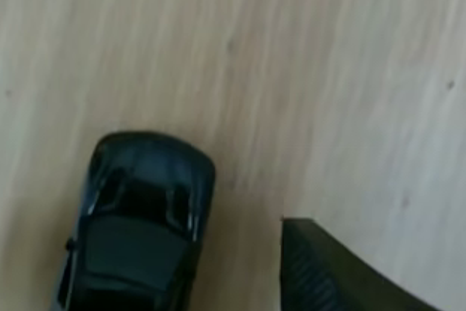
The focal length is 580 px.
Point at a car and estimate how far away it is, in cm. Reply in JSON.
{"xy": [121, 293], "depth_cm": 11.1}
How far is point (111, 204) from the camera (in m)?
0.118
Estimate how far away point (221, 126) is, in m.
0.135
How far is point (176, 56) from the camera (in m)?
0.136
